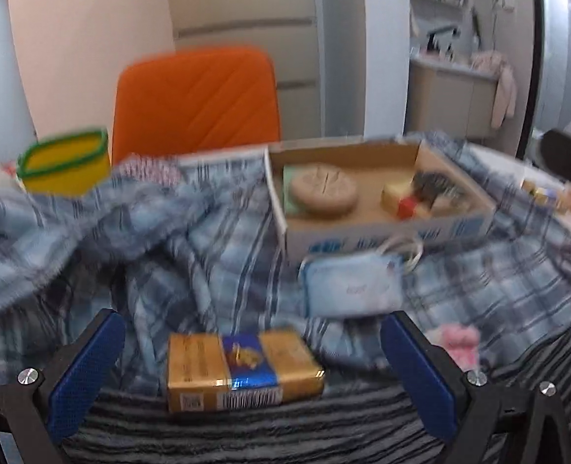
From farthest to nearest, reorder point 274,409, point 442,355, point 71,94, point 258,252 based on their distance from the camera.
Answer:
point 71,94
point 258,252
point 274,409
point 442,355

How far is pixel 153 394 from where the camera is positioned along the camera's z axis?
16.2 centimetres

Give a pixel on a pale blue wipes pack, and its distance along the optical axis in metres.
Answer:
[351, 284], 0.220 metres

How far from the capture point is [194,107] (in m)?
0.528

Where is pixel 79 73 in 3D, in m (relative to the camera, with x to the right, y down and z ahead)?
(-1.036, -0.822, 1.123)

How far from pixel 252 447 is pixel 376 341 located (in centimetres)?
12.7

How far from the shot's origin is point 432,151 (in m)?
0.389

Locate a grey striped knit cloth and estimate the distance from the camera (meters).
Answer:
(262, 452), 0.118 meters

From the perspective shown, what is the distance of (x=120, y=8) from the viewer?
1004 millimetres

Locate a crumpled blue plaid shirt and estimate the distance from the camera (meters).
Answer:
[46, 240], 0.130 meters

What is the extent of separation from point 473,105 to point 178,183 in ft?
5.598

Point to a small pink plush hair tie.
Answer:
(457, 341)

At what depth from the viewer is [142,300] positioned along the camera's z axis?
223 mm

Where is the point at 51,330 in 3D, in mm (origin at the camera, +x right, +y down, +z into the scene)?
(-134, 60, 131)

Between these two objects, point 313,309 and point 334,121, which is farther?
point 334,121

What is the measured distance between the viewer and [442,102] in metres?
1.317

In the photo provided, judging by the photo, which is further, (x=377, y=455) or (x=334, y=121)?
(x=334, y=121)

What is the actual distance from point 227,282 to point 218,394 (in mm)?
119

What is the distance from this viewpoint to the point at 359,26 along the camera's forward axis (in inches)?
42.21

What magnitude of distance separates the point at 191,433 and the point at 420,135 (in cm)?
59.6

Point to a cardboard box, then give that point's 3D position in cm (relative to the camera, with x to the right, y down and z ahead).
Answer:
(380, 235), at (8.7, 0.4, 26.7)

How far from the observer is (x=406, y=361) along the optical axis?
8.8 cm
